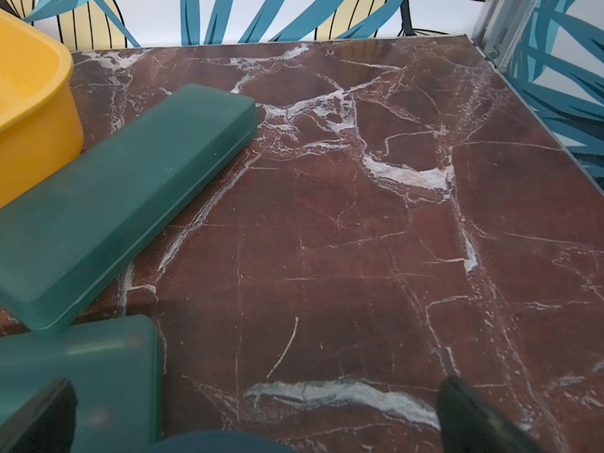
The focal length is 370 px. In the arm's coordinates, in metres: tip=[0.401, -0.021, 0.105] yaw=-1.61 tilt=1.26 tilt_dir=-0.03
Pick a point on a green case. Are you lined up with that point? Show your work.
Green case: at (51, 249)
Going straight down, the gripper lands at: (255, 419)
Gap right in the image ≈ -0.097 m
Gap up in the image ≈ 0.070 m
Image right, in the arm's axes = (cos(yaw), sin(yaw)) = (cos(-1.61), sin(-1.61)) = (-0.039, -0.999)
Image up, in the arm's axes = (-sin(yaw), cos(yaw)) = (0.999, -0.039)
Move = gap right × image right + gap up × image up = -0.097 × (-0.039, -0.999) + 0.070 × (0.999, -0.039) = (0.074, 0.094) m
New position = tip + move = (0.401, -0.021) + (0.074, 0.094) = (0.475, 0.073) m
Distance to move = √(0.074² + 0.094²) = 0.120 m
Lined up (within 0.02 m)? 0.120 ≥ 0.02, so no
